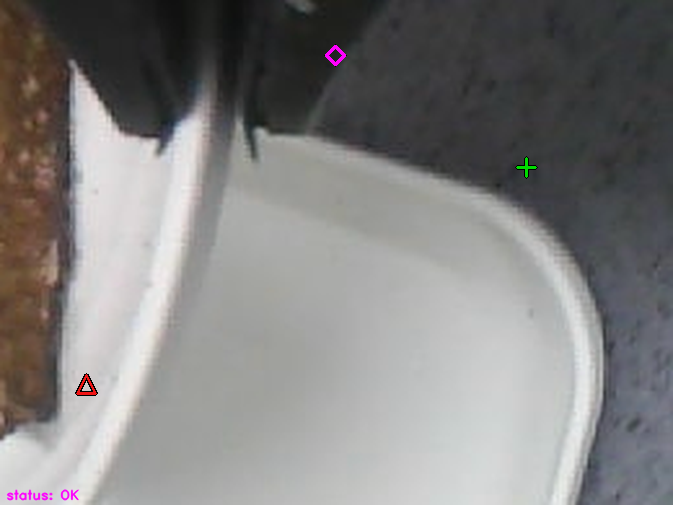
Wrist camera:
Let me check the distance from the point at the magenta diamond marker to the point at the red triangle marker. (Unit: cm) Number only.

7

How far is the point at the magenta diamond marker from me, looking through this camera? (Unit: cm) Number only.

11

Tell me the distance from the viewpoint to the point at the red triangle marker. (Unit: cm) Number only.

16

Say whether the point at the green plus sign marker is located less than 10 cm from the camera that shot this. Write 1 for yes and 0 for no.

0

